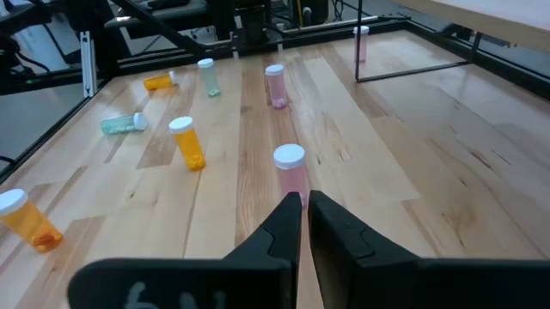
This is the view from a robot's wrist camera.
Q: Assuming the lens faces north, is the cap located at <180, 125> east or west of the pink bottle located at <289, 154>?
Options: east | west
A: west
Q: With the camera turning leftward, would whatever is at the centre of the current view leave the shot later or earlier than the cap located at <180, 125>?
Options: later | earlier
A: earlier
